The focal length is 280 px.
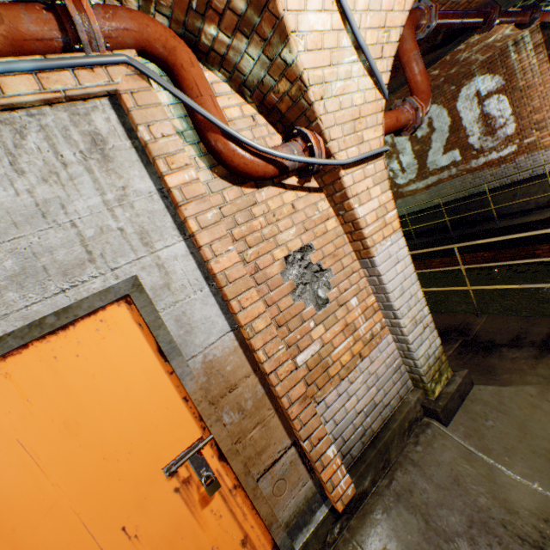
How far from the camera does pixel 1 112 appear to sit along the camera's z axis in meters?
1.33

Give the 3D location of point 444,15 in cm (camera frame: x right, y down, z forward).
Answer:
(213, -325, 345)

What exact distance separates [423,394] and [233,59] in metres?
3.35

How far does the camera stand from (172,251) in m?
1.69

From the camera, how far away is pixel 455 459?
7.85ft

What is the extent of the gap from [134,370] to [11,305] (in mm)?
655

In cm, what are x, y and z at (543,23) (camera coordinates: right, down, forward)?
(685, -641, 701)

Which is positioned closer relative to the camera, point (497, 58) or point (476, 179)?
point (497, 58)

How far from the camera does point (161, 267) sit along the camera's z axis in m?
1.65

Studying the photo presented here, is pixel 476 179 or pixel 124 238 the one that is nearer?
pixel 124 238

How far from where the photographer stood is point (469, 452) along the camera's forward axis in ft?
7.94

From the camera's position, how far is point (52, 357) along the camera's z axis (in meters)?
1.38

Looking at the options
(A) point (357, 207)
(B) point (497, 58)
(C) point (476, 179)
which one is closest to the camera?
(A) point (357, 207)

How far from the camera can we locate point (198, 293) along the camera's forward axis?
5.73 feet

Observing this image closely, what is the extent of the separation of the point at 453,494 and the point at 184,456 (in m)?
2.16

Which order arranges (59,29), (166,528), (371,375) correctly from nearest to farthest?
(59,29)
(166,528)
(371,375)

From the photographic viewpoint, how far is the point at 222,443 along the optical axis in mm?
1717

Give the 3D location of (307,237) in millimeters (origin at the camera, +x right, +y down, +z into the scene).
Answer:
(272, -315, 2320)

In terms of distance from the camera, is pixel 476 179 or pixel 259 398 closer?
pixel 259 398

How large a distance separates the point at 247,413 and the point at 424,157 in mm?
11869

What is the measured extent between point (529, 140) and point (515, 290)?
14.6 ft

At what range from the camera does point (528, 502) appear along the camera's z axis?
2049mm

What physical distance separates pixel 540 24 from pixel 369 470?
1112cm
